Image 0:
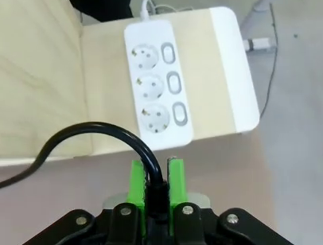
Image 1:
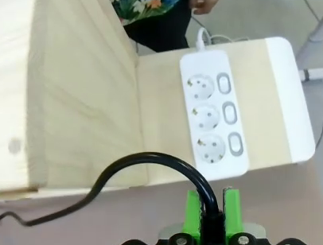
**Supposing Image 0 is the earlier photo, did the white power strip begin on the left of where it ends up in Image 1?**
Yes

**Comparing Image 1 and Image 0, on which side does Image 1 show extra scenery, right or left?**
Left

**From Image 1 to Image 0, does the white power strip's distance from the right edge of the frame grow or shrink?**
Grow

